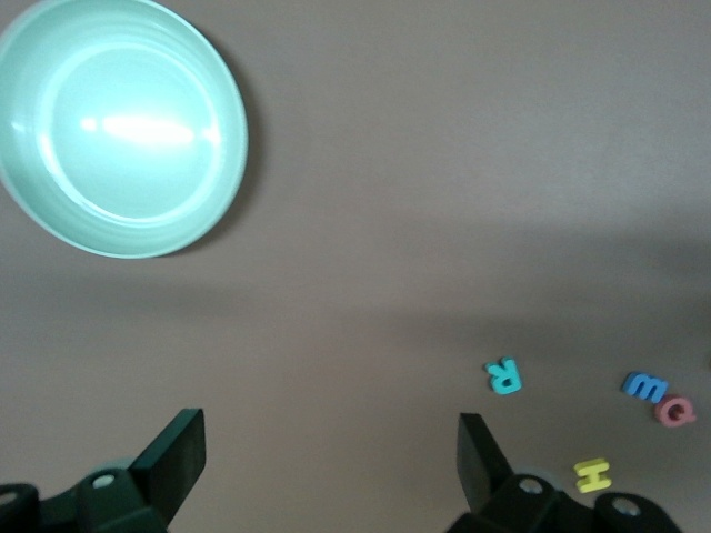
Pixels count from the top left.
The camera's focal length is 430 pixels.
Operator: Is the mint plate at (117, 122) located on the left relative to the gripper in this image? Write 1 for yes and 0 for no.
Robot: 1
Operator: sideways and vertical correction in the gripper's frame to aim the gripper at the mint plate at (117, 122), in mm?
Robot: Left: 188 millimetres / up: 167 millimetres.
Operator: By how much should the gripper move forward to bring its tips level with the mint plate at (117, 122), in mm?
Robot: About 200 millimetres.
